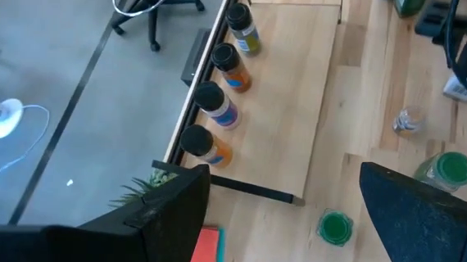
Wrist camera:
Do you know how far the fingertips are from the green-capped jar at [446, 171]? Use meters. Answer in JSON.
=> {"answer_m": 0.33}
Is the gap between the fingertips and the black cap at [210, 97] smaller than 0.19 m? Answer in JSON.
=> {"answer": false}
